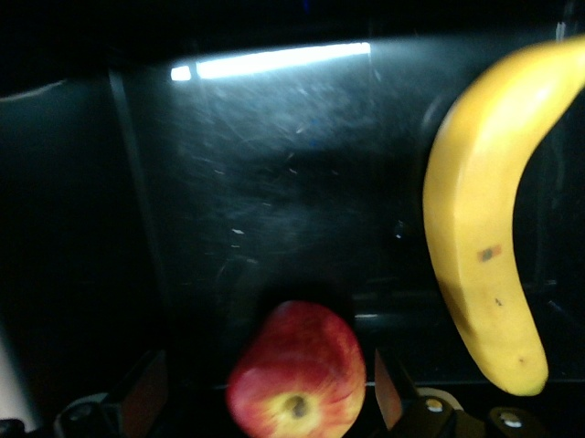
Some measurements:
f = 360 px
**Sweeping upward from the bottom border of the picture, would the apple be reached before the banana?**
yes

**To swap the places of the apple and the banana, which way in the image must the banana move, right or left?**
left

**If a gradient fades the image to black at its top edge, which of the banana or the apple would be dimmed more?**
the banana

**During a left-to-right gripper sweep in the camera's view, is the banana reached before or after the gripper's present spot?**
after

